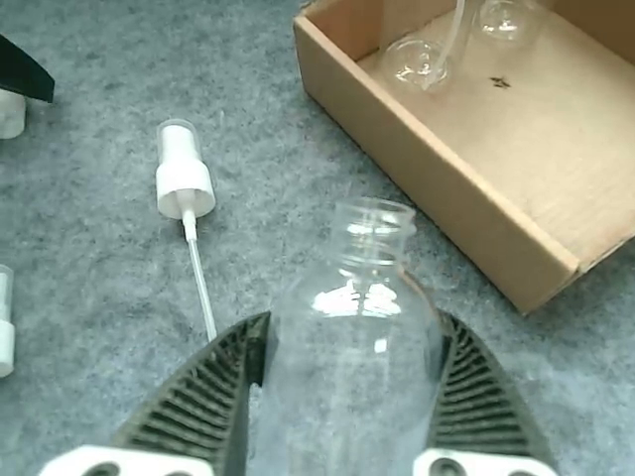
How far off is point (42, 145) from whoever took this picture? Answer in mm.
Maybe 216 mm.
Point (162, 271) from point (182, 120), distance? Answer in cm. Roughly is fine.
I'd say 8 cm.
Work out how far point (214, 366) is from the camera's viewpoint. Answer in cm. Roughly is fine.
It's roughly 10 cm from the lens.
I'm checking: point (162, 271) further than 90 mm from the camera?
yes
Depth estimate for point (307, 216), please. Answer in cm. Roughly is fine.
I'd say 20 cm.
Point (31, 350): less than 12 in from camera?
yes
